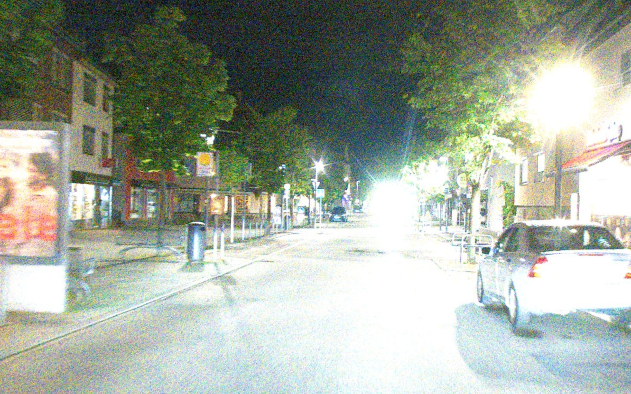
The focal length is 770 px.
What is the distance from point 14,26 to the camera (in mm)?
11388

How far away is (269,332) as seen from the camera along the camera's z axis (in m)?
9.61

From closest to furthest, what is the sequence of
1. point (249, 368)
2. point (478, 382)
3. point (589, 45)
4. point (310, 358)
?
point (478, 382), point (249, 368), point (310, 358), point (589, 45)

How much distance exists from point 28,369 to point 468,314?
21.3 ft

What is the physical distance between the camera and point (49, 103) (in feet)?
121

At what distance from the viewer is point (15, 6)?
457 inches

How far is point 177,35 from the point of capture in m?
23.8

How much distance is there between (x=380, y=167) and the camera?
73.7m

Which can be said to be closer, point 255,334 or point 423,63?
point 255,334

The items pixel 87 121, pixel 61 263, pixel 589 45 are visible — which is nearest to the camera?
pixel 61 263

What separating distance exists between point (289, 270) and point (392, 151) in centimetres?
5541

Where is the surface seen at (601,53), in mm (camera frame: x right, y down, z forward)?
(9289, -4461, 24410)

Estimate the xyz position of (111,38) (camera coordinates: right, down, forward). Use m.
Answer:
(-6.02, -4.46, 23.22)

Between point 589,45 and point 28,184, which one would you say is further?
point 589,45

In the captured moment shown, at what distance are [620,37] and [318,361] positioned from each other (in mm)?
18355

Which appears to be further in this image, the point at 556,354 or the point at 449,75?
the point at 449,75

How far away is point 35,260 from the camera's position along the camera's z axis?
11.2 metres

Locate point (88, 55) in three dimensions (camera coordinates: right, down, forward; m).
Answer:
(-13.73, -8.15, 47.67)

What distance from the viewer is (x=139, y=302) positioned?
12.5 m

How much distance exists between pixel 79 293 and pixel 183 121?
968 cm

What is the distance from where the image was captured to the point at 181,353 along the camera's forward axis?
318 inches

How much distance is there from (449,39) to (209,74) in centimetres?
721

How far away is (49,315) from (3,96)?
351 cm
